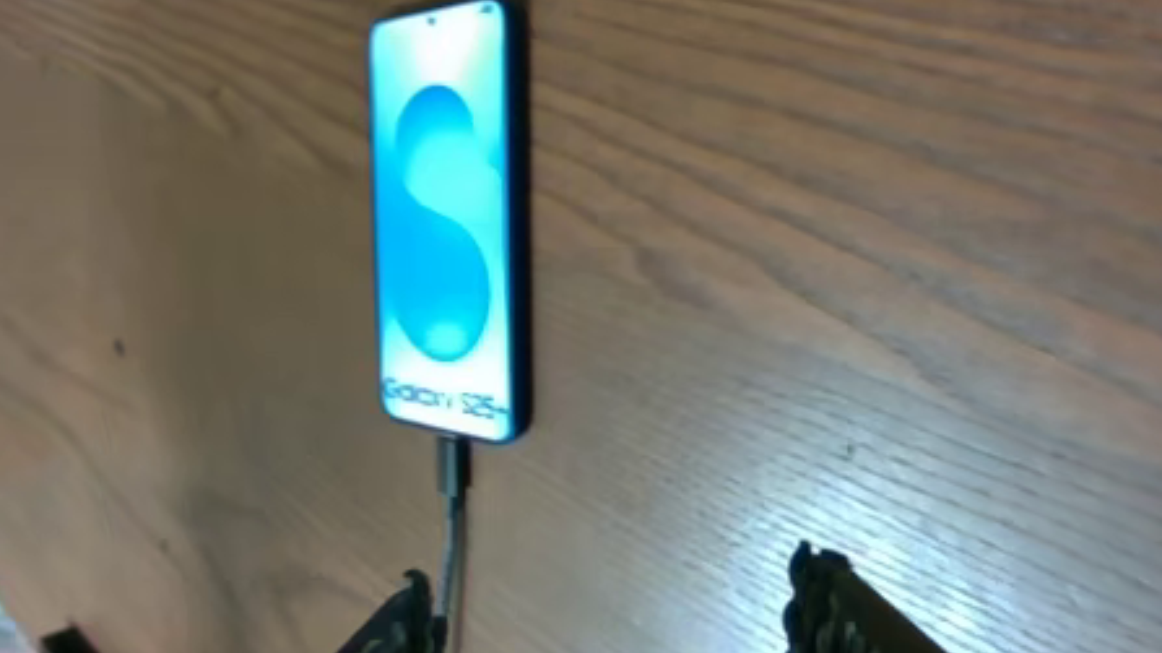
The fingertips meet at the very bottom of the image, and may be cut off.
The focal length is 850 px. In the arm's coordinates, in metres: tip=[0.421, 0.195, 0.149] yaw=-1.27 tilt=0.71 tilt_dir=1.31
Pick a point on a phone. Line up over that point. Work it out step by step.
Phone: pixel (445, 45)
Going straight down, the gripper lands at: (944, 437)
Error right in the image ≈ -0.169 m
Error up in the image ≈ 0.123 m
Image right, in the arm's axes = (cos(yaw), sin(yaw)) = (cos(-1.27), sin(-1.27)) = (0.296, -0.955)
Image up, in the arm's axes = (-sin(yaw), cos(yaw)) = (0.955, 0.296)
Move = error right × image right + error up × image up = -0.169 × (0.296, -0.955) + 0.123 × (0.955, 0.296) = (0.067, 0.198) m
New position = tip + move = (0.421, 0.195) + (0.067, 0.198) = (0.488, 0.393) m
Distance to move = √(0.067² + 0.198²) = 0.209 m
Lined up to begin with (within 0.02 m)? 0.209 ≥ 0.02, so no
